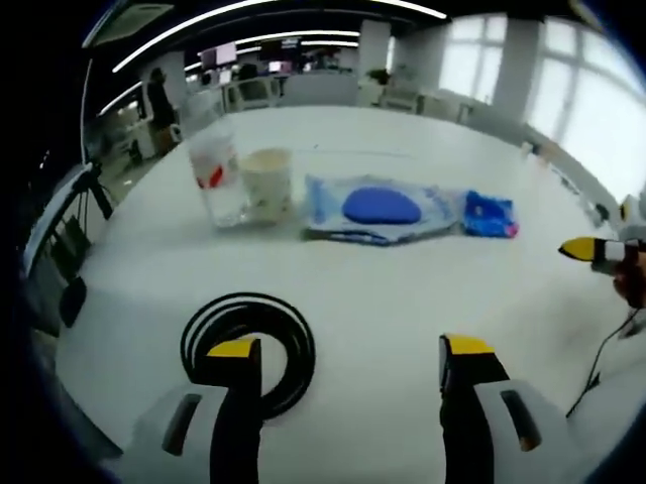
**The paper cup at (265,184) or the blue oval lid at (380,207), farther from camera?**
blue oval lid

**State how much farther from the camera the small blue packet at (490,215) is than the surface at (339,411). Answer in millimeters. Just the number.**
173

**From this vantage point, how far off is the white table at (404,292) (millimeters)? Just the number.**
211

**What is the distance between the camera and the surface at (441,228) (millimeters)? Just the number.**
267

